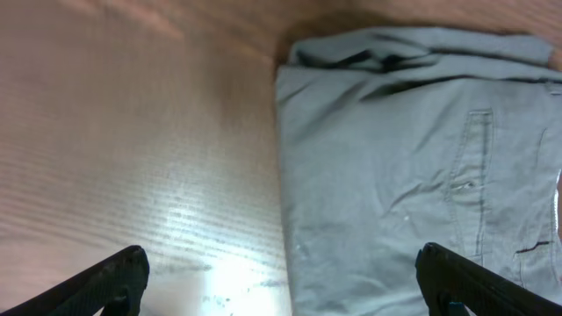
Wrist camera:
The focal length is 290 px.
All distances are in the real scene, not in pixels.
1. How far would I have to move to get from the spot at pixel (101,24) to the spot at pixel (98,40) in a straight line?
0.5 inches.
2. Where along the depth axis is the spot at pixel (101,24), counting from the camera?
A) 8.1 inches
B) 34.5 inches
C) 16.7 inches
A)
3. Depth of the spot at pixel (342,181) from the viewer?
A) 9.5 inches
B) 13.8 inches
A)
4. So how far away from us is the spot at pixel (79,253) in this picture?
A) 6.3 inches
B) 13.1 inches
C) 9.1 inches
C)
